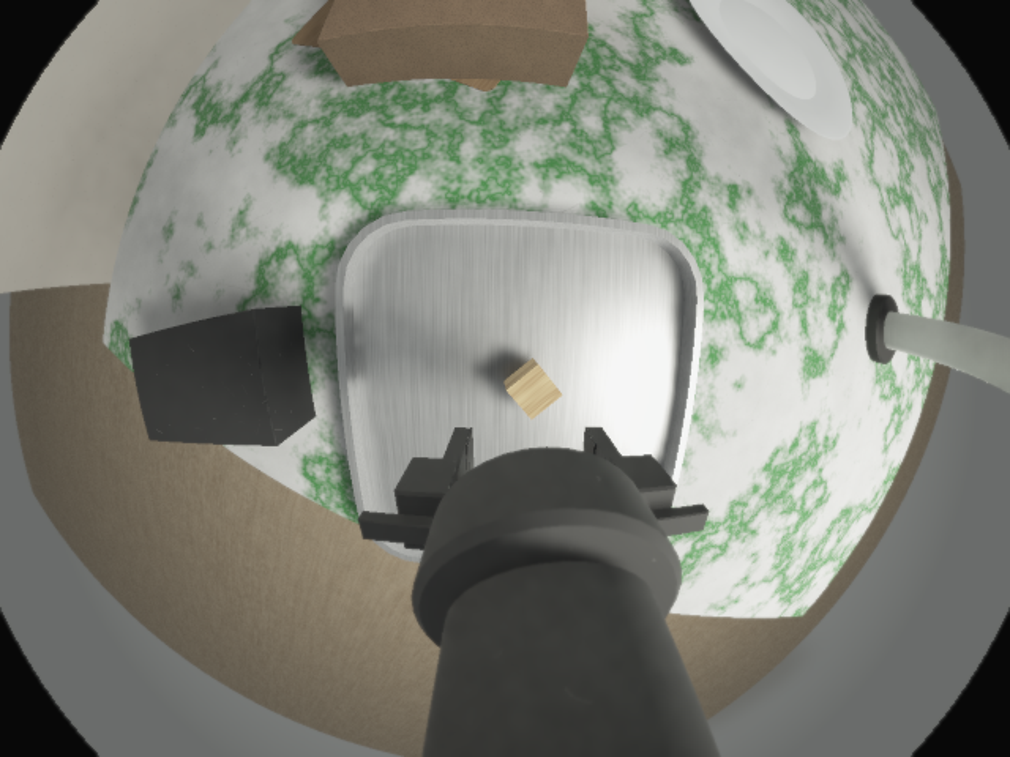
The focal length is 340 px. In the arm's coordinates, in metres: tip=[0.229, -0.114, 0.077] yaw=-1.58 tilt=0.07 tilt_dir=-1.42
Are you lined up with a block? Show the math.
Block: at (532, 388)
Going straight down, the gripper lands at: (514, 401)
Gap right in the image ≈ 0.009 m
Gap up in the image ≈ 0.016 m
Image right, in the arm's axes = (cos(yaw), sin(yaw)) = (cos(-1.58), sin(-1.58)) = (-0.009, -1.000)
Image up, in the arm's axes = (-sin(yaw), cos(yaw)) = (1.000, -0.009)
Move = gap right * image right + gap up * image up = 0.009 * (-0.009, -1.000) + 0.016 * (1.000, -0.009) = (0.016, -0.009) m
Target = tip + move = (0.229, -0.114) + (0.016, -0.009) = (0.245, -0.123) m
Distance to move = sqrt(0.016^2 + (-0.009)^2) = 0.018 m
Lined up (within 0.02 m)? 0.018 < 0.02, so yes
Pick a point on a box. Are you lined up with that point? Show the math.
Box: at (226, 379)
Going straight down, the gripper lands at: (514, 401)
Gap right in the image ≈ -0.185 m
Gap up in the image ≈ 0.032 m
Image right, in the arm's axes = (cos(yaw), sin(yaw)) = (cos(-1.58), sin(-1.58)) = (-0.009, -1.000)
Image up, in the arm's axes = (-sin(yaw), cos(yaw)) = (1.000, -0.009)
Move = gap right * image right + gap up * image up = -0.185 * (-0.009, -1.000) + 0.032 * (1.000, -0.009) = (0.034, 0.185) m
Target = tip + move = (0.229, -0.114) + (0.034, 0.185) = (0.263, 0.071) m
Distance to move = sqrt(0.034^2 + 0.185^2) = 0.188 m
Lined up (within 0.02 m)? 0.188 >= 0.02, so no
